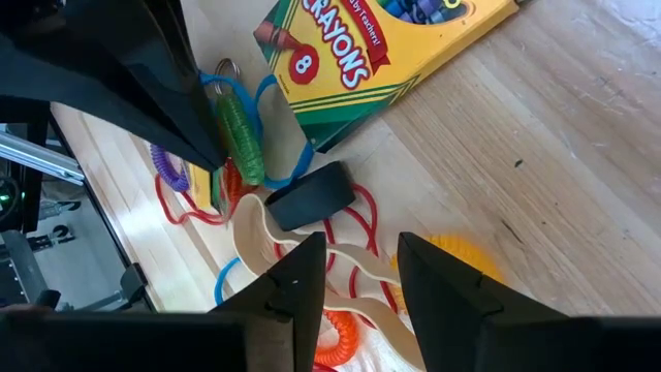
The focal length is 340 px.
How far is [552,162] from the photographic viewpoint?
11.6 cm

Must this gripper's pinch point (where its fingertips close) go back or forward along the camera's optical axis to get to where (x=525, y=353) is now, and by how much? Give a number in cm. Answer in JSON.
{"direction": "back", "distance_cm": 6.3}

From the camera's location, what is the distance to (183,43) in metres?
0.129

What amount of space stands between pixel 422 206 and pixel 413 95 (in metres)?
0.048

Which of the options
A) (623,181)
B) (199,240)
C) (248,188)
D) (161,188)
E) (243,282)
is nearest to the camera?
(623,181)

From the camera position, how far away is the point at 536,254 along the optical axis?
4.92 inches

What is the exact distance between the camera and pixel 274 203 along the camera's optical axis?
0.173m

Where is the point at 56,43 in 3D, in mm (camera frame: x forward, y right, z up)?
(105, -86, 45)

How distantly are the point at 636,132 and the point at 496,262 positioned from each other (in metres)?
0.063

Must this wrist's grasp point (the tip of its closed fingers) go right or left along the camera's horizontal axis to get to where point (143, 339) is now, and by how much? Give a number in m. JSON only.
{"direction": "left", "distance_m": 0.030}

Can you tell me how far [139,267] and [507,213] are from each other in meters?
0.349

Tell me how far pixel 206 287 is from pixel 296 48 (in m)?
0.208

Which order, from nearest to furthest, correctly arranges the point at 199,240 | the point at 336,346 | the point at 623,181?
the point at 623,181 < the point at 336,346 < the point at 199,240

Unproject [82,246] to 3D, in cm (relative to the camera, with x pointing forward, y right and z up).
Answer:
(282.9, -211.3, -50.3)

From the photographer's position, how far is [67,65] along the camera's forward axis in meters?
0.103

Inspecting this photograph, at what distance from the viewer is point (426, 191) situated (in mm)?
146

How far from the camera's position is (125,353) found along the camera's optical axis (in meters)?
0.036

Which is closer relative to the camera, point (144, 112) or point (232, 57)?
point (144, 112)

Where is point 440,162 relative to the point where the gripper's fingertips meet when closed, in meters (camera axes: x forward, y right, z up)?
(0.031, 0.035, 0.029)

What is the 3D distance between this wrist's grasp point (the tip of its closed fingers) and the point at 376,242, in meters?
0.059

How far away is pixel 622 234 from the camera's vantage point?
0.109 m

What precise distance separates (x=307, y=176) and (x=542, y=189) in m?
0.106

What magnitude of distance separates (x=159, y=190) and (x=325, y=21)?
215mm

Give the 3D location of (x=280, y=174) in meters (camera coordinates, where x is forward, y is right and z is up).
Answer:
(0.196, -0.029, 0.008)

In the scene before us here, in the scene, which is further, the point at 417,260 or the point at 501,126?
the point at 501,126

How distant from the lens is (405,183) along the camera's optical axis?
0.495ft

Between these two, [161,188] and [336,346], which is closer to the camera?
[336,346]
